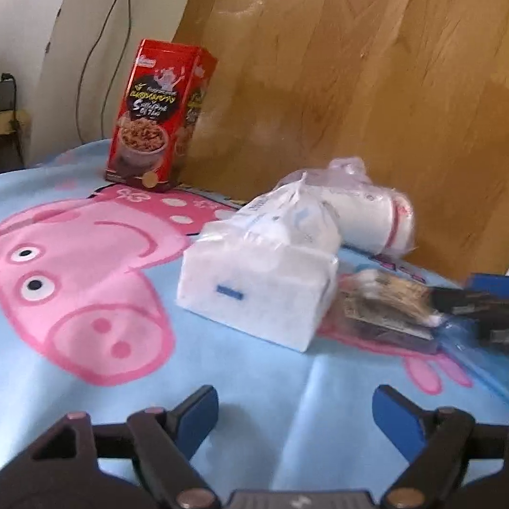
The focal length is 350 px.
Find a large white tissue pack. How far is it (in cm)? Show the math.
Location: (258, 273)
Endpoints: (203, 227), (336, 278)
Size in the image = √((336 - 203)² + (278 - 227)²) = 142 px
Actual size ≈ 8.0 cm
Depth = focal length × actual size / size in the image = 350 × 8.0 / 142 = 19.7 cm
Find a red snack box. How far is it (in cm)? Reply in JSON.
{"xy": [160, 109], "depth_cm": 33.9}
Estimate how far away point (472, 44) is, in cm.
35.8
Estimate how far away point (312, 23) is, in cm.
39.6
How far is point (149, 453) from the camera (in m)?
0.07
